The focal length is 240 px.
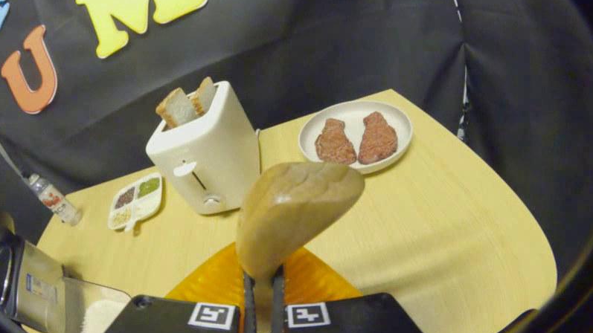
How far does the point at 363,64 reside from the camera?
0.583 m

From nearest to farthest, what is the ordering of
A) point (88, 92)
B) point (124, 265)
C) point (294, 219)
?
point (294, 219)
point (124, 265)
point (88, 92)

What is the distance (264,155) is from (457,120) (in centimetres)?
77.8

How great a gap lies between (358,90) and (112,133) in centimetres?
74.1

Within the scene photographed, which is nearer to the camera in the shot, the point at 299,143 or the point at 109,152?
the point at 299,143

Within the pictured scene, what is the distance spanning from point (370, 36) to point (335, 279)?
65.5cm

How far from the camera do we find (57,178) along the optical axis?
58.2 cm

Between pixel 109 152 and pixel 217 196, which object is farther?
pixel 109 152

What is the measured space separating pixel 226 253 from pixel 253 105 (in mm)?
541

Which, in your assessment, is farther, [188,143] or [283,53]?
[283,53]

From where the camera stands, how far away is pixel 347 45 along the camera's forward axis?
1.792 ft

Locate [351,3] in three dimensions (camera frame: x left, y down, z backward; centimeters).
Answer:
(-16.6, -46.9, -47.3)

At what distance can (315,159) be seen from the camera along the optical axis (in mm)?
389

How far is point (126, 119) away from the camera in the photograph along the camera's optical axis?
0.542 meters

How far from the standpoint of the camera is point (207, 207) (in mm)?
349

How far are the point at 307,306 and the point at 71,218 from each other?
70.0cm

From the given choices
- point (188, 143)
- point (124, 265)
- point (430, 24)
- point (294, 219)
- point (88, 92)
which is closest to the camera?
point (294, 219)

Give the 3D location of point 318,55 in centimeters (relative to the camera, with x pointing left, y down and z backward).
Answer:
(-6.5, -31.8, -55.1)

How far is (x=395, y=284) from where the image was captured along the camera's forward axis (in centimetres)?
21.3

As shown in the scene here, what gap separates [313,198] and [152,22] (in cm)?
65.3

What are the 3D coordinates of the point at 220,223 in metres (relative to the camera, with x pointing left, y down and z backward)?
(0.115, 0.103, -0.352)

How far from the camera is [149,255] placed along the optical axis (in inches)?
12.77

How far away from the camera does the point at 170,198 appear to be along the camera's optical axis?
0.434 metres
